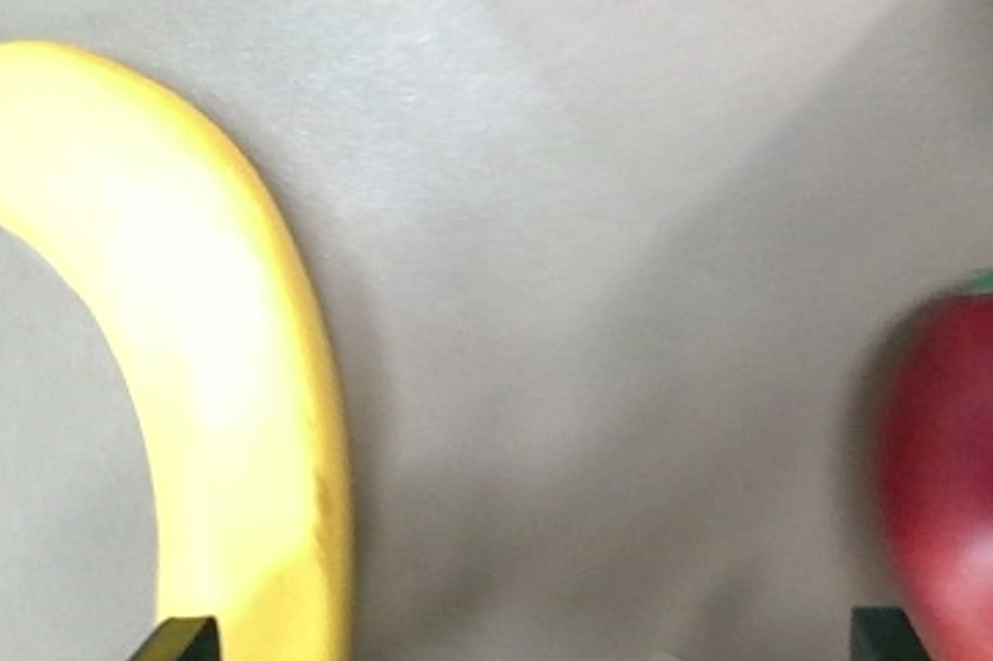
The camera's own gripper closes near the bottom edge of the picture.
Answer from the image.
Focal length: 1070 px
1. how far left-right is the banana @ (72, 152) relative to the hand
Left 3.4 inches.
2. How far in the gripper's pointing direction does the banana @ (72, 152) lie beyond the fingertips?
Around 1.3 inches.
